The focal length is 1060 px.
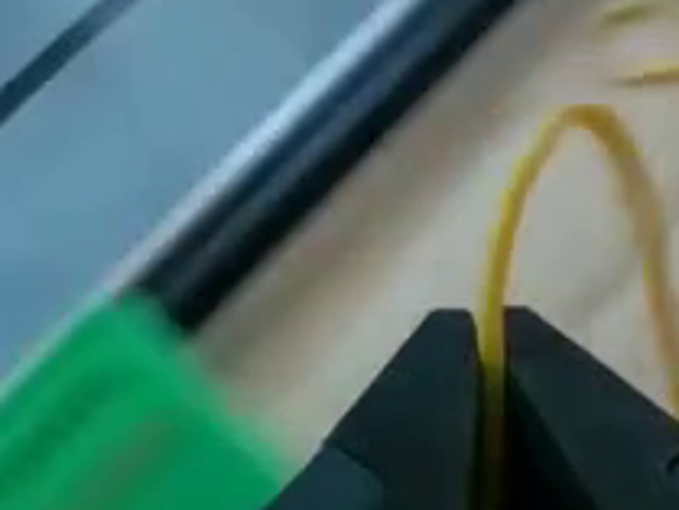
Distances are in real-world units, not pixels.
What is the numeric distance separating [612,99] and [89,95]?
60.62 inches

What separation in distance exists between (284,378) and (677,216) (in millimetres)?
123

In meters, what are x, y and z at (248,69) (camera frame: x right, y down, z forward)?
(-0.142, -0.295, 1.664)

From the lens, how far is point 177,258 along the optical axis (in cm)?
32.6

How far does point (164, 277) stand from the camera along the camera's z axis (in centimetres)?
32.4

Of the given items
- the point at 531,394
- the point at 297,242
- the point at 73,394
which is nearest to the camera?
the point at 531,394

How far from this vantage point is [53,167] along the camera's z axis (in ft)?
5.609

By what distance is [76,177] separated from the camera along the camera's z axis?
1675 millimetres

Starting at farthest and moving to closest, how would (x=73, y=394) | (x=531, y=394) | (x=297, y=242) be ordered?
(x=297, y=242)
(x=73, y=394)
(x=531, y=394)

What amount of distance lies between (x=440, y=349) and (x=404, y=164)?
0.815ft

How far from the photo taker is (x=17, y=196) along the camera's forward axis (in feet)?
5.580

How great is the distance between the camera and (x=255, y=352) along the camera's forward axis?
1.060ft

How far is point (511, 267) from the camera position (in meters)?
0.306

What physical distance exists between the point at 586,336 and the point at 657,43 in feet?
0.338

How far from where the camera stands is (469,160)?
33.0cm

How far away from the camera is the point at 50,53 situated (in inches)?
73.41

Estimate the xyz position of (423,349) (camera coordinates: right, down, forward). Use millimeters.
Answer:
(8, 8, 94)

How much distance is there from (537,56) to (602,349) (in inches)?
4.26

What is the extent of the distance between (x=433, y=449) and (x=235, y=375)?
25.1 cm

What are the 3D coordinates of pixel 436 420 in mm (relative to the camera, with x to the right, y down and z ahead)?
(7, 12, 79)

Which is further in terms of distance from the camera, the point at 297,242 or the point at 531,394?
the point at 297,242
